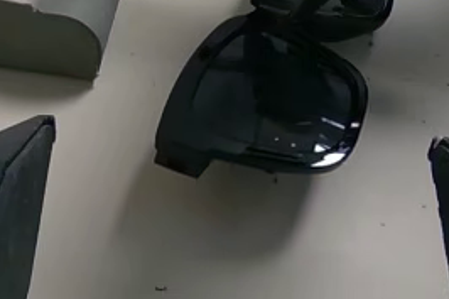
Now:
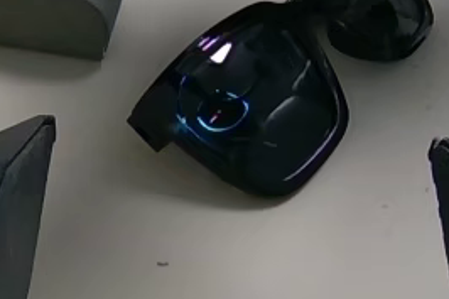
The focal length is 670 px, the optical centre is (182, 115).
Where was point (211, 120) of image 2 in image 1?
moved
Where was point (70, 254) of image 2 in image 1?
[66, 280]
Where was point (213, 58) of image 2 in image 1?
moved
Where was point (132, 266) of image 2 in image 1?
[130, 290]
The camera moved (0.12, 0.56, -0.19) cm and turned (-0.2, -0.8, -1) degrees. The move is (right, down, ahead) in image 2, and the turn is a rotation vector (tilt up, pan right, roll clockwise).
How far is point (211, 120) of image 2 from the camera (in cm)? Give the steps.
Match in image 1: it moved, so can't triangulate
Depth by eye ≈ 20.9 cm
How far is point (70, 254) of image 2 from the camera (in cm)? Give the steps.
Match in image 1: (66, 280)
Lens distortion: small
Corrected for the turn = (66, 280) rotated by (0.2, 0.8, 1) degrees = (73, 275)
Disparity in y = 275 - 254 = 21 px
Pixels from centre = 275 - 115 = 160 px
Depth = (focal length · move down - pixels from centre · move ahead) / disparity = (670 · 0.56 - 160 · (-0.19)) / 21 = (375.2 - (-30.4)) / 21 = 405.6 / 21 = 19.3 cm
